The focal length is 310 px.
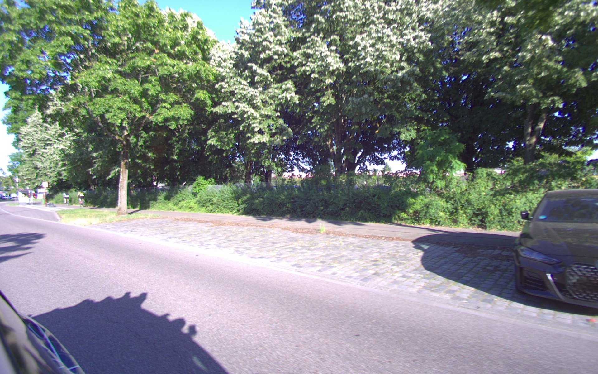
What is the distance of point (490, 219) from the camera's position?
10284 millimetres

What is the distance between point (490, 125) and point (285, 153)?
2189cm

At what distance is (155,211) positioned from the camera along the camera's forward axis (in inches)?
996

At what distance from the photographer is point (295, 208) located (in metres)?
16.3

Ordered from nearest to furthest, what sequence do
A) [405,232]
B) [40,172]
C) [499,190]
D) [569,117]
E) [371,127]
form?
1. [405,232]
2. [499,190]
3. [569,117]
4. [371,127]
5. [40,172]

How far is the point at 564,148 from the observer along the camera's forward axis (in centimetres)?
1694

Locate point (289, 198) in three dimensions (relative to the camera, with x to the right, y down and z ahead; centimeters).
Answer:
(-25, 66, 1609)

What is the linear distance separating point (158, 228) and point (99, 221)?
6.59 m

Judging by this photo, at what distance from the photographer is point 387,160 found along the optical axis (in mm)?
29397

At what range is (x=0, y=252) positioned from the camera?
28.4ft

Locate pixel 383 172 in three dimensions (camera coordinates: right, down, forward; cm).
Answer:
(419, -62, 1455)

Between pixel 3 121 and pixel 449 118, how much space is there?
68157 mm

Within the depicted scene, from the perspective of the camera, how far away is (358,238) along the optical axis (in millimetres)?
10157

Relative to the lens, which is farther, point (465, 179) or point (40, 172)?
point (40, 172)

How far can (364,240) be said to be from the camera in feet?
32.0

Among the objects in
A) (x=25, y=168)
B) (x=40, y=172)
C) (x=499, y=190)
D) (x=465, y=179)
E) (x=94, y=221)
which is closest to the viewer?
(x=499, y=190)

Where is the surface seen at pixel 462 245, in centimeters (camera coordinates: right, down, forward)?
(445, 154, 825)

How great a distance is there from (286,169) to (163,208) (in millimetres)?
15710

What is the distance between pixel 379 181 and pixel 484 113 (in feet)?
22.6

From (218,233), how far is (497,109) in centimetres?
1479

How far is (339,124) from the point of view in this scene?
18429mm

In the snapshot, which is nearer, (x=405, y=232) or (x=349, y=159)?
(x=405, y=232)

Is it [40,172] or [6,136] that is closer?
[40,172]
